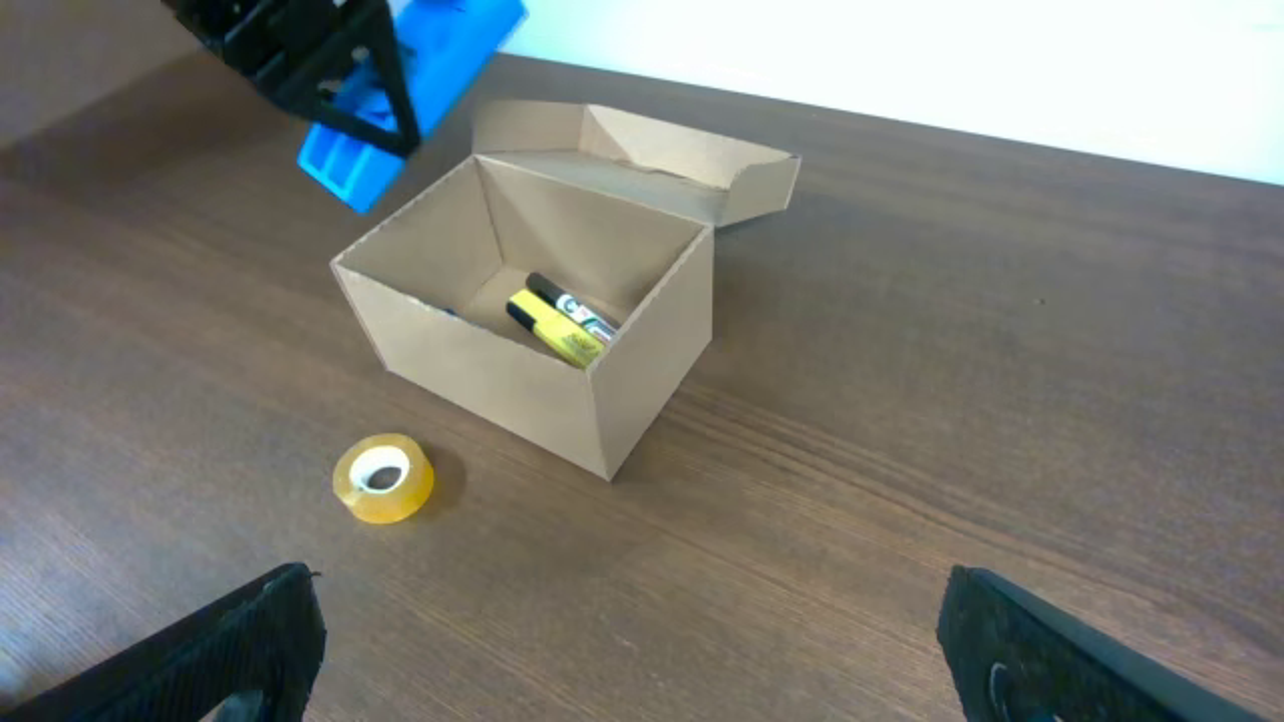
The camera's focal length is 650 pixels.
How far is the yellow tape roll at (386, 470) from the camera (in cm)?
36.6
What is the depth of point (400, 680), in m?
0.330
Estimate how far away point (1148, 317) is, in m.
0.448
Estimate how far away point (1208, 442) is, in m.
0.382
